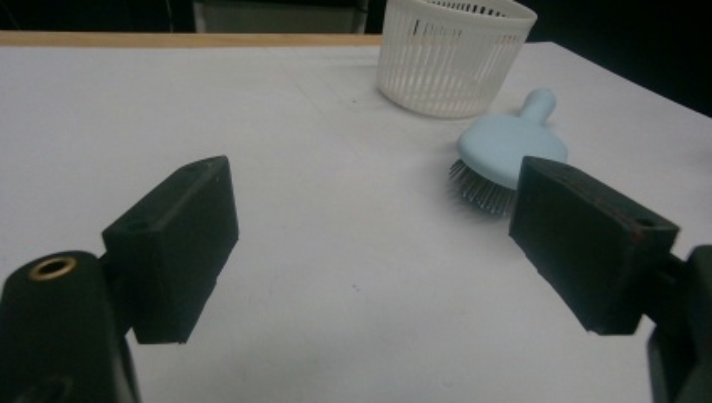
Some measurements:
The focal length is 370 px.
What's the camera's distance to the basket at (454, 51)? 0.300 m
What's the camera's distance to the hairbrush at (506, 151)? 0.235 m
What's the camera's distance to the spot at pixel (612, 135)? 0.403 m
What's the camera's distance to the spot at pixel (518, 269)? 0.217 m
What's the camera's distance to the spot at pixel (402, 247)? 0.213 m
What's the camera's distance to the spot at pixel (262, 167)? 0.245 m
